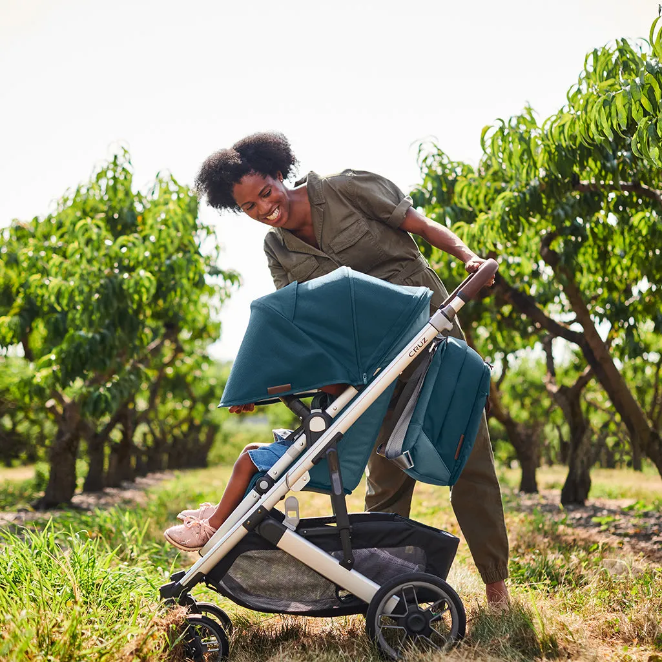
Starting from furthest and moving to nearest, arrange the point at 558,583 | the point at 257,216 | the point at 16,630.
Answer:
the point at 558,583, the point at 257,216, the point at 16,630

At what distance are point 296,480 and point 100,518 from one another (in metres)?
3.37

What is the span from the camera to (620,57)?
361 cm

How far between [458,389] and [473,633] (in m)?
0.95

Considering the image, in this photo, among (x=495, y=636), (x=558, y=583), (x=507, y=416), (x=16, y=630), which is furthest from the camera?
(x=507, y=416)

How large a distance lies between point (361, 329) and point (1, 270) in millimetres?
6091

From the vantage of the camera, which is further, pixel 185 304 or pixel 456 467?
pixel 185 304

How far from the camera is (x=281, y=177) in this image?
3184mm

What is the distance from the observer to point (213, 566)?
262 centimetres

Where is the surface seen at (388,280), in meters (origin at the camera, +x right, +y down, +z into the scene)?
(0.27, -0.23, 3.17)

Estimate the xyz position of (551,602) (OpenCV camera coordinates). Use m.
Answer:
(0.97, 1.20, 3.03)

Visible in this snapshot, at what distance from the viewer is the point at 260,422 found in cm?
7819

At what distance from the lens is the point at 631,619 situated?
2789 mm

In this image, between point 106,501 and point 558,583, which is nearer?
point 558,583

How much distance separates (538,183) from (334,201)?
7.45 ft

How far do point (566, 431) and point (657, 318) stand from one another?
1711 centimetres

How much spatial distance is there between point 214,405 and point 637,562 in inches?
687

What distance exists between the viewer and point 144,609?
2.64 m

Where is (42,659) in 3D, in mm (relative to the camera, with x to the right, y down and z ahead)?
(-894, 1020, 2129)

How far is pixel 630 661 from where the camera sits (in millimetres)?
2432

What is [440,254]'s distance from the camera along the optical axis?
6.56 meters

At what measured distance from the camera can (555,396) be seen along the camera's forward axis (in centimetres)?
830

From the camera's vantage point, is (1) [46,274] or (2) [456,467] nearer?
(2) [456,467]
